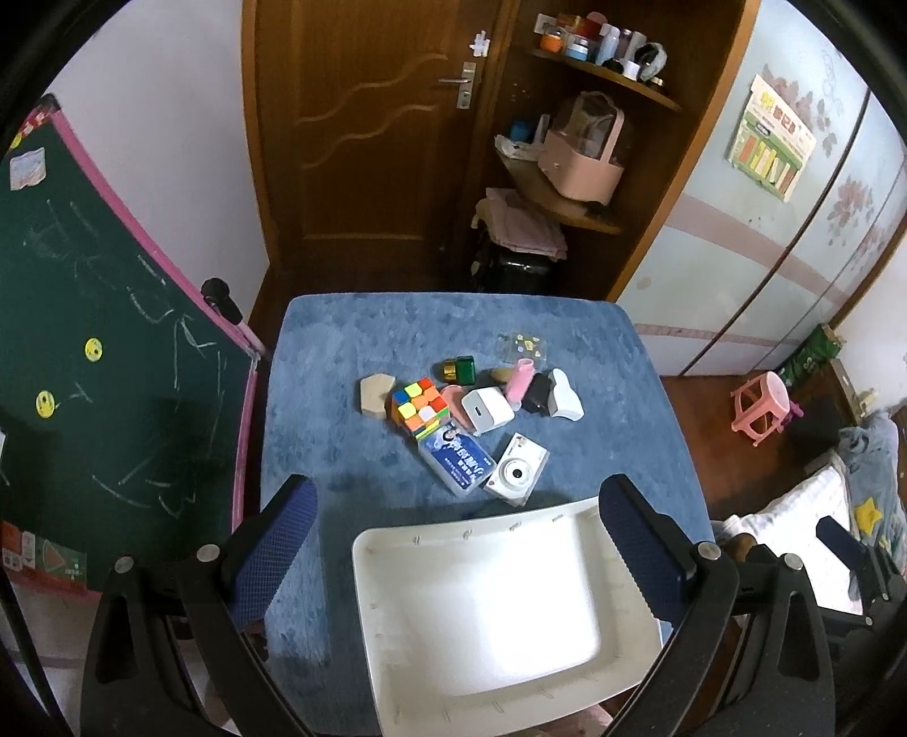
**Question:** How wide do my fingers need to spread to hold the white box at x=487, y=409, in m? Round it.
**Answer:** 0.06 meters

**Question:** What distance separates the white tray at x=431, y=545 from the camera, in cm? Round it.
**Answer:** 38 centimeters

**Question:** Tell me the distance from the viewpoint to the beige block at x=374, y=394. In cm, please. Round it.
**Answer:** 45 centimeters

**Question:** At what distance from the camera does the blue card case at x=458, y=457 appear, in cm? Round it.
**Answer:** 41 centimeters

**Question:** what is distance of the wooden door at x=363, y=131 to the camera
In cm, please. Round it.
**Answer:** 99 centimeters

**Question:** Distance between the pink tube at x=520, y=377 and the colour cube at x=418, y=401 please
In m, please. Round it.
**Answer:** 0.13 meters

